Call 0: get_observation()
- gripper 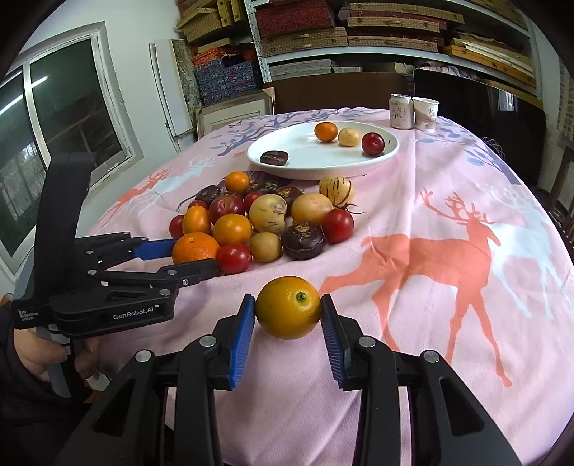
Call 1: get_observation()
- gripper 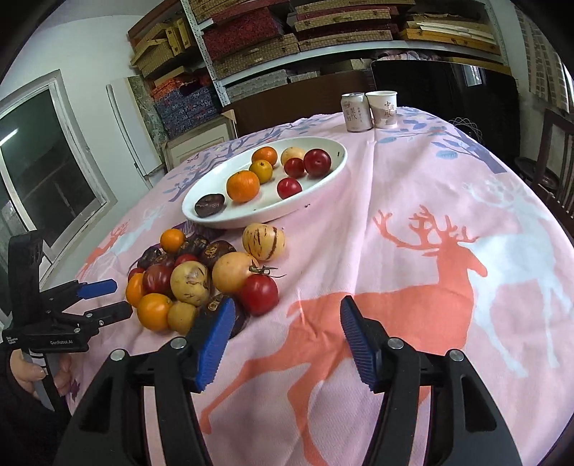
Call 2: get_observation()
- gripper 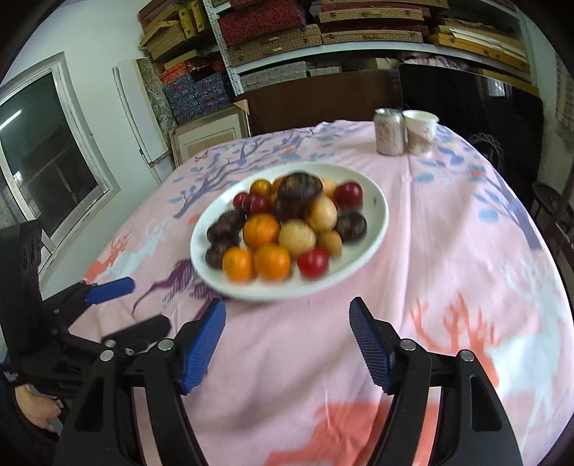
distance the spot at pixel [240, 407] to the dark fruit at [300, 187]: 216 mm
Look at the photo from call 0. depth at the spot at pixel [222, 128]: 749 mm
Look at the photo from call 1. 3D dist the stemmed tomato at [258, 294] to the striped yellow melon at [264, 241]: 51 mm
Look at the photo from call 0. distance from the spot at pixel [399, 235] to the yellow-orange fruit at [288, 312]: 144 mm
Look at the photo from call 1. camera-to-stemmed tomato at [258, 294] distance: 158 mm
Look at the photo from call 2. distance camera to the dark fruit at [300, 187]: 218 mm
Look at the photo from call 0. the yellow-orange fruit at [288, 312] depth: 105 mm
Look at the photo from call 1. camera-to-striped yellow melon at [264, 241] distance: 191 mm
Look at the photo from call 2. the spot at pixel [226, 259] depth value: 227 mm
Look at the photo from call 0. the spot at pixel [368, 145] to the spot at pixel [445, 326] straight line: 287 mm
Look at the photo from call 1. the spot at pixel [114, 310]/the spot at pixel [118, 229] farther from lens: the spot at pixel [118, 229]
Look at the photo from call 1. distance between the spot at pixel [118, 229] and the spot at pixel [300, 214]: 488 mm
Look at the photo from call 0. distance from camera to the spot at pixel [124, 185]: 1066 mm
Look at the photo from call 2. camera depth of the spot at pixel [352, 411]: 128 mm
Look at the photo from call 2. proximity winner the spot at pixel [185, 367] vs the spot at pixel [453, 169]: the spot at pixel [185, 367]
